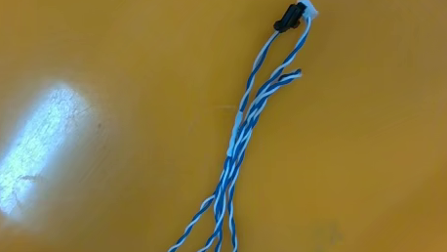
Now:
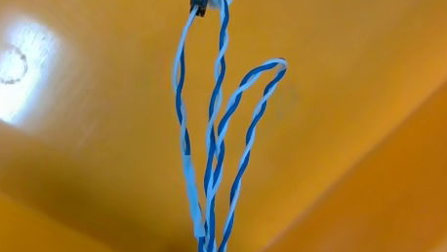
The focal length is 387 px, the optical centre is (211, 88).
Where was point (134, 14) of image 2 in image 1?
[174, 157]
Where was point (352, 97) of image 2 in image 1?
[406, 244]
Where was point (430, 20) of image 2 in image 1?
out of view
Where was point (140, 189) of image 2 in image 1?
out of view
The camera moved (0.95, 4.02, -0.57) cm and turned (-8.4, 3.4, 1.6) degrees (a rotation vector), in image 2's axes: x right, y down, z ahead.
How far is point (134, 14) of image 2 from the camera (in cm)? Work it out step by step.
Match in image 1: (174, 157)
Lens distortion: small
Corrected for the turn = (174, 157) rotated by (8.4, -3.4, -1.6) degrees = (153, 101)
Shift in y = 101 - 14 = 87 px
Pixels from centre = 101 - 88 = 13 px
Depth = (focal length × move down - pixels from centre × move ahead) / shift = (387 × 4.02 - 13 × (-0.57)) / 87 = (1555.74 - (-7.41)) / 87 = 1563.15 / 87 = 18.0 cm
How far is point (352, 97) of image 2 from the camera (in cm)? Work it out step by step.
Match in image 1: (406, 244)
Lens distortion: small
Corrected for the turn = (406, 244) rotated by (8.4, -3.4, -1.6) degrees = (373, 173)
Shift in y = 173 - 97 = 76 px
Pixels from centre = 173 - 88 = 85 px
Depth = (focal length × move down - pixels from centre × move ahead) / shift = (387 × 4.02 - 85 × (-0.57)) / 76 = (1555.74 - (-48.45)) / 76 = 1604.19 / 76 = 21.1 cm
